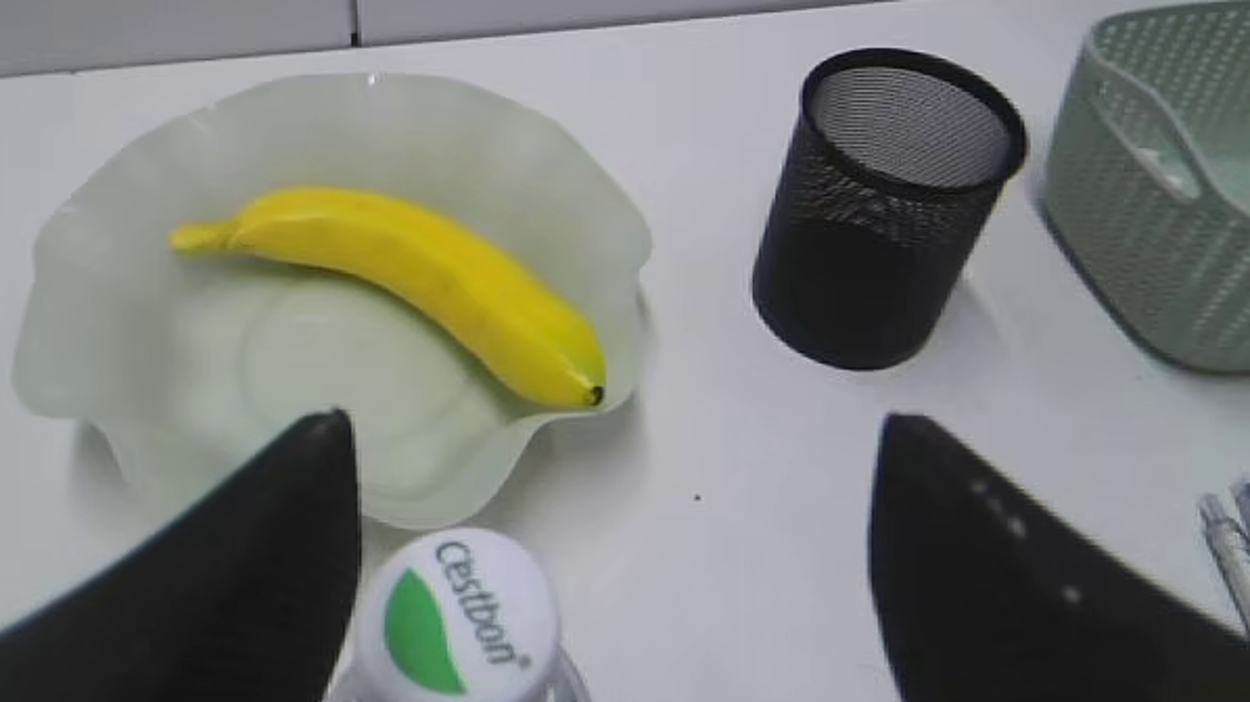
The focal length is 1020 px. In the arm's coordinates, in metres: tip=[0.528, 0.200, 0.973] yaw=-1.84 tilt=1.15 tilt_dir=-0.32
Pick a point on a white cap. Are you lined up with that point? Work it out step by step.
White cap: at (458, 634)
Spot straight below the gripper: (576, 659)
Error right in the image ≈ -0.017 m
Error up in the image ≈ 0.002 m
Image right, in the arm's axes = (cos(yaw), sin(yaw)) = (cos(-1.84), sin(-1.84)) = (-0.266, -0.964)
Image up, in the arm's axes = (-sin(yaw), cos(yaw)) = (0.964, -0.266)
Move = error right · image right + error up · image up = -0.017 · (-0.266, -0.964) + 0.002 · (0.964, -0.266) = (0.006, 0.016) m
Goal = tip + move = (0.528, 0.200) + (0.006, 0.016) = (0.534, 0.216) m
Distance to move = √(0.006² + 0.016²) = 0.017 m
Lined up (within 0.02 m)? 0.017 < 0.02, so yes
